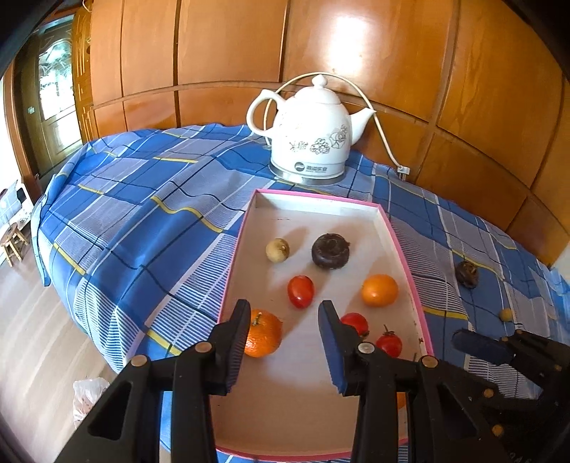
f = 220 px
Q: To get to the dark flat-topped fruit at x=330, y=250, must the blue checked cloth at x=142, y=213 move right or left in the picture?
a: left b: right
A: b
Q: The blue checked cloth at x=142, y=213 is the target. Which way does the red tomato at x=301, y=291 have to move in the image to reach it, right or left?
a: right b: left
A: b
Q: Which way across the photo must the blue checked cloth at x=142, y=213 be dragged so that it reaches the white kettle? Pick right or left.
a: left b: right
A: b
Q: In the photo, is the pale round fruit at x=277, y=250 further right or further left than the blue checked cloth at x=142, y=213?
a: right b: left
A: a
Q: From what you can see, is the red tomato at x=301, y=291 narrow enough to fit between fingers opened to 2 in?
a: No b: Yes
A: b
